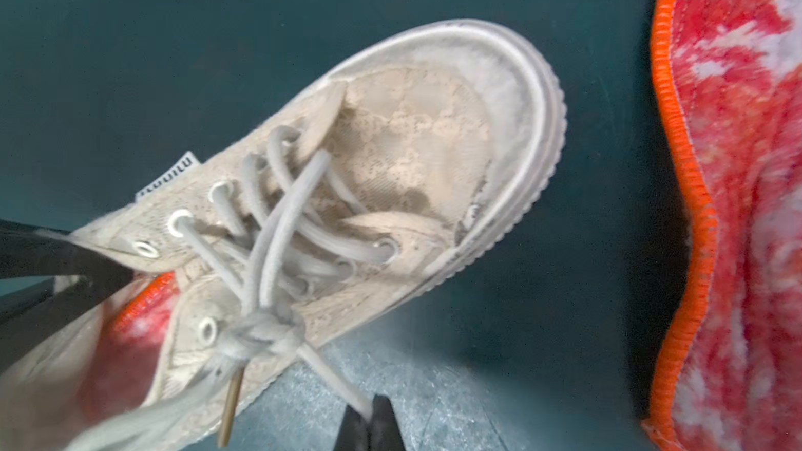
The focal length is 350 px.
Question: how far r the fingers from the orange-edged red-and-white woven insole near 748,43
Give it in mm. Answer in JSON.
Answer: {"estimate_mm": 200}

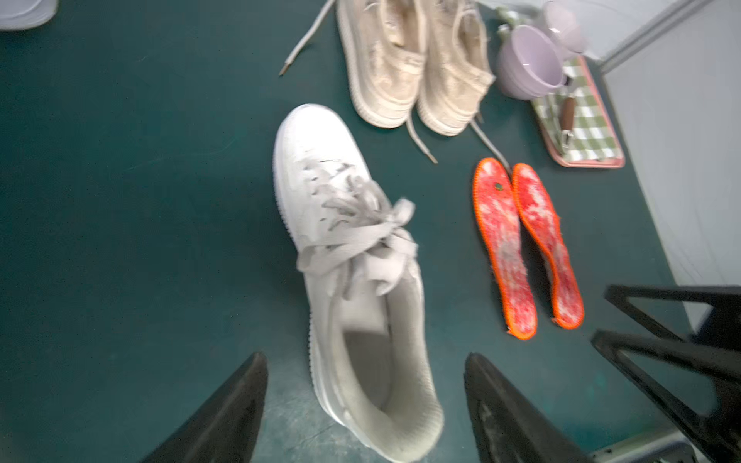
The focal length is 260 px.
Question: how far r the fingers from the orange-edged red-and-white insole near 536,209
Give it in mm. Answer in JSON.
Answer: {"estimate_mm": 396}

